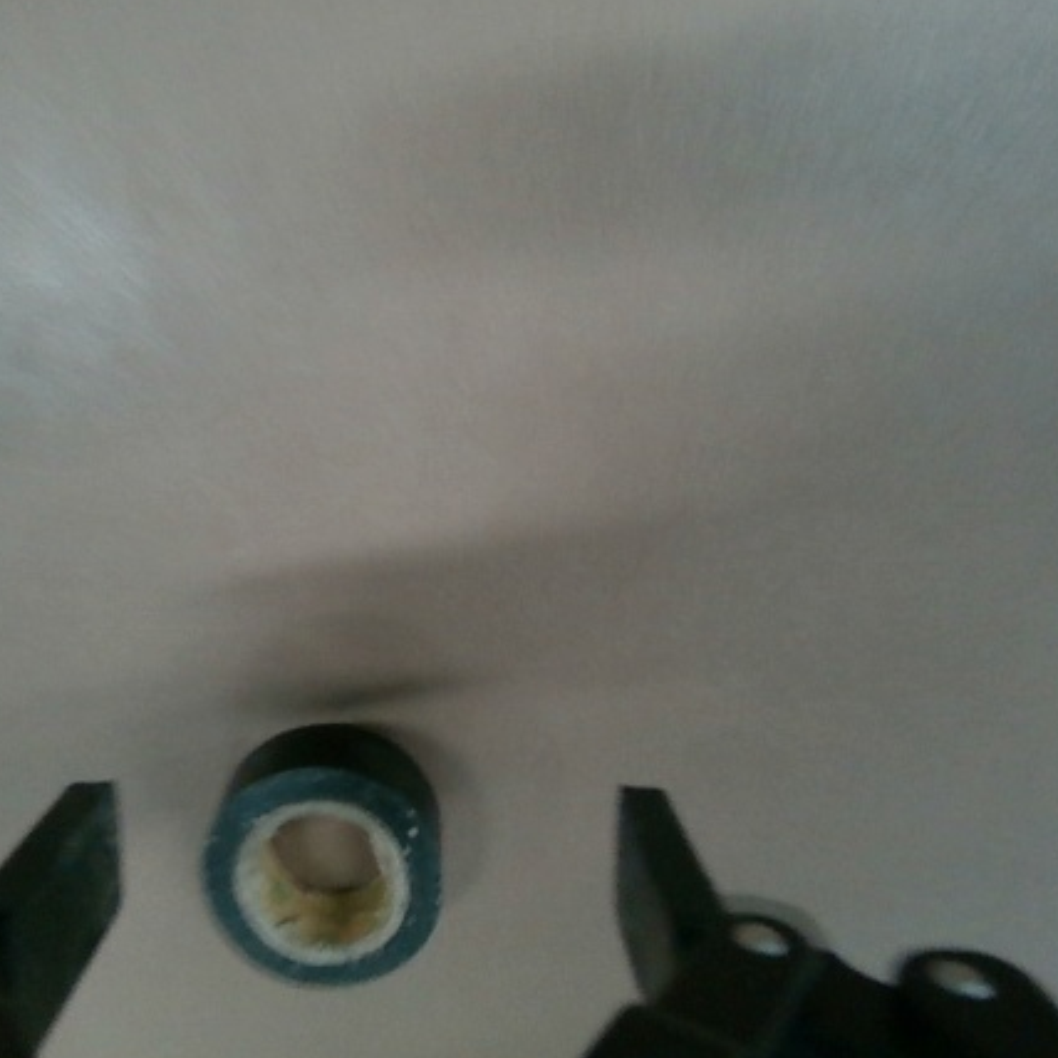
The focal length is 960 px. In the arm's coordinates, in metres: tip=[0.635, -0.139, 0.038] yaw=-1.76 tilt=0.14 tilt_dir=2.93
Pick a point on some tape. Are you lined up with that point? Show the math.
Tape: at (323, 856)
Spot straight below the gripper: (373, 787)
Gap right in the picture: about -0.012 m
Gap up in the picture: about -0.026 m
Picture right, in the arm's axes = (cos(yaw), sin(yaw)) = (cos(-1.76), sin(-1.76)) = (-0.188, -0.982)
Picture up, in the arm's axes = (-sin(yaw), cos(yaw)) = (0.982, -0.188)
Move = gap right * picture right + gap up * picture up = -0.012 * (-0.188, -0.982) + (-0.026) * (0.982, -0.188) = (-0.023, 0.017) m
New position = tip + move = (0.635, -0.139) + (-0.023, 0.017) = (0.612, -0.122) m
Distance to move = sqrt((-0.023)^2 + 0.017^2) = 0.029 m
Lined up (within 0.02 m)? 0.029 >= 0.02, so no
